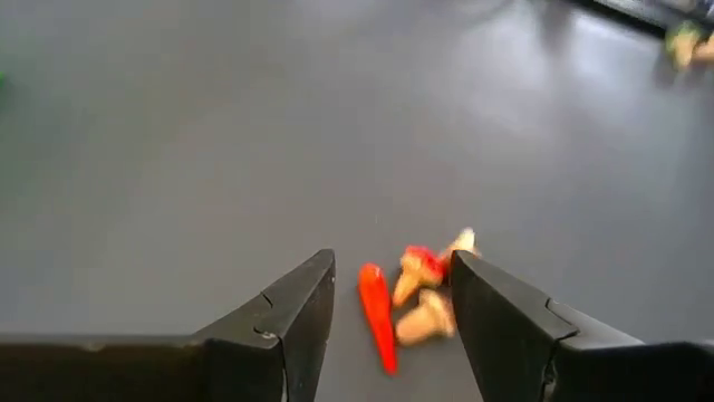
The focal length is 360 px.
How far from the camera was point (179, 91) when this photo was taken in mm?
241

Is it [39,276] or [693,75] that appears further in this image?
[693,75]

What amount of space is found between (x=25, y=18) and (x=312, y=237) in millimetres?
244

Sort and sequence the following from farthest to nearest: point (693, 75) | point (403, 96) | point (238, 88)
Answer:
point (693, 75) → point (403, 96) → point (238, 88)

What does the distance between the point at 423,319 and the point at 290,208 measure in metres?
0.099

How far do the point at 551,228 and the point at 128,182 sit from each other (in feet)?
0.899

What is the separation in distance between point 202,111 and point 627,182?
335 mm

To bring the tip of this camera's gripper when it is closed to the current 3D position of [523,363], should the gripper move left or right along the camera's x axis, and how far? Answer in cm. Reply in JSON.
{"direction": "right", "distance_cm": 2.0}

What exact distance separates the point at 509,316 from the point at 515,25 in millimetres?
393

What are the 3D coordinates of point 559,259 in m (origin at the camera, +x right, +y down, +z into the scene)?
(0.136, 0.037, 0.245)

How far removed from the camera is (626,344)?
0.187ft

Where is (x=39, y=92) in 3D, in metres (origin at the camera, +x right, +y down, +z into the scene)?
(-0.194, -0.068, 0.217)

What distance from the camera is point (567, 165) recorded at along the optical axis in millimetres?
291

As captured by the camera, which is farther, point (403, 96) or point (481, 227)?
point (403, 96)

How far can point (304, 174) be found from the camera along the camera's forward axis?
0.758 feet

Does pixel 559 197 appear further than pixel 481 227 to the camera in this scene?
Yes

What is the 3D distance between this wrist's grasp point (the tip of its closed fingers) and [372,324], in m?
0.092

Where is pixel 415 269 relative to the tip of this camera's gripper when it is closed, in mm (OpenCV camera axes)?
(20, 16, 87)

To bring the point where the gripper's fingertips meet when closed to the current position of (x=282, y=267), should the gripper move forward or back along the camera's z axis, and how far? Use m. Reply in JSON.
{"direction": "forward", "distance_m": 0.090}

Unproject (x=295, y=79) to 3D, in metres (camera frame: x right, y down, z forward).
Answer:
(-0.049, -0.093, 0.269)

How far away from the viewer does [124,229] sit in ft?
0.623

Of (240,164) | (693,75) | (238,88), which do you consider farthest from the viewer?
(693,75)

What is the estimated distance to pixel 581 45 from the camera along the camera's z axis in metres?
0.387

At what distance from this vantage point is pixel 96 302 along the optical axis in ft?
0.563

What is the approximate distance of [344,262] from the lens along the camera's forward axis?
20.9 cm

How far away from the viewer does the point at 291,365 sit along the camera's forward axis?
0.063 m

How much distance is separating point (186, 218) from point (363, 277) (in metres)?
0.103
